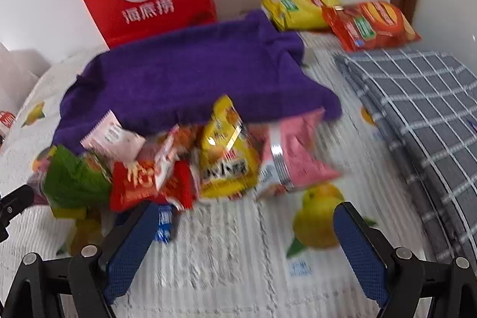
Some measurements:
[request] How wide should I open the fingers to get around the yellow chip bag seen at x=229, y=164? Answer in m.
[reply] 0.044
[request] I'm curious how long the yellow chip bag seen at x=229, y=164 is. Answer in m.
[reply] 0.083
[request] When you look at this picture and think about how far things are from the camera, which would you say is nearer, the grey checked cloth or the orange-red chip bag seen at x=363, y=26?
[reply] grey checked cloth
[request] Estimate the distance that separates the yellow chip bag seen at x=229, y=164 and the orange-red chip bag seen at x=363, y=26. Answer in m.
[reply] 0.328
